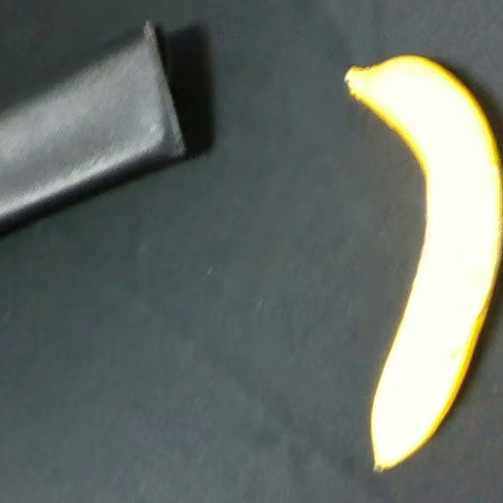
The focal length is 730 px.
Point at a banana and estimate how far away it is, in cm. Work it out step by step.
Position in the image: (420, 100)
Edge pixels: (419, 57), (445, 414)
Apparent size = √((445 - 419)² + (414 - 57)²) = 358 px
Physical size ≈ 16.6 cm
Distance = focal length · physical size / apparent size = 730 · 16.6 / 358 = 33.8 cm
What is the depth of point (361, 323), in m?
0.35
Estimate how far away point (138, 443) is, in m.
0.38
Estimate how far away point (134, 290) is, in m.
0.40
